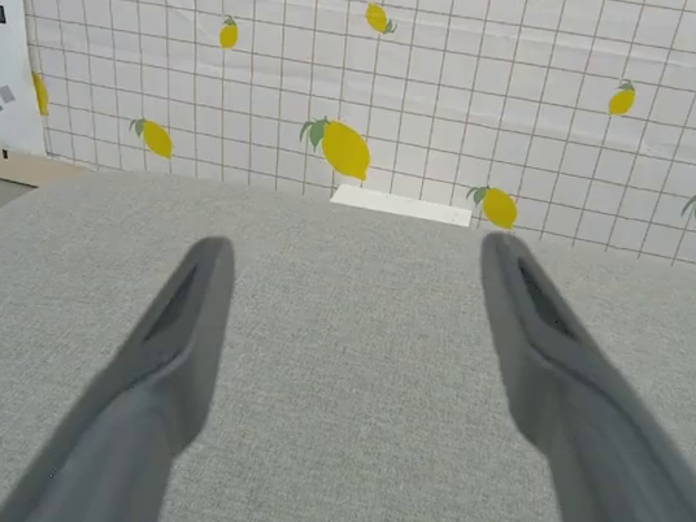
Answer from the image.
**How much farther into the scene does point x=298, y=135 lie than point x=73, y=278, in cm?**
roughly 63 cm

